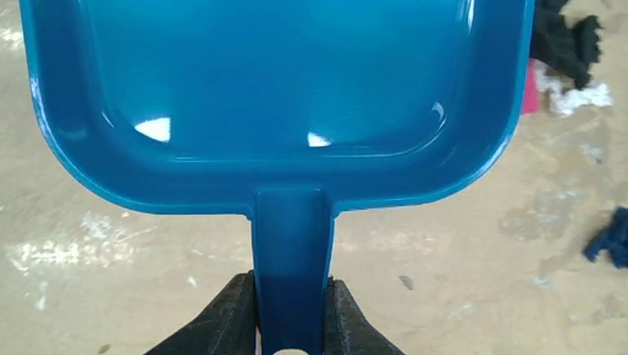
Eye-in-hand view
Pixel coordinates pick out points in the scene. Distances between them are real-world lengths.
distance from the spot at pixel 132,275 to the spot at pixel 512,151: 26.6 cm
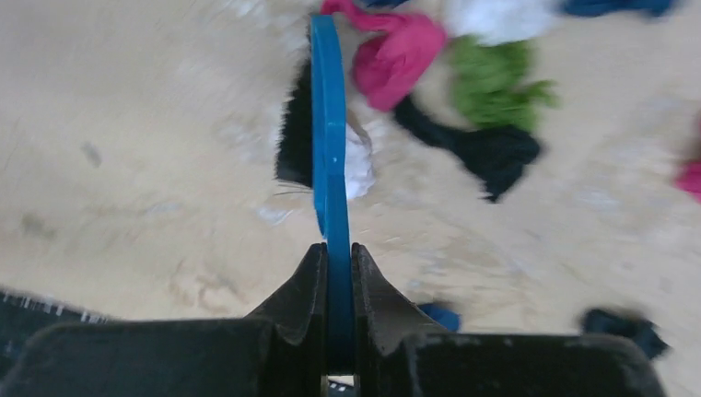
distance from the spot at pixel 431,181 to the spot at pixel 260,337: 21.5 cm
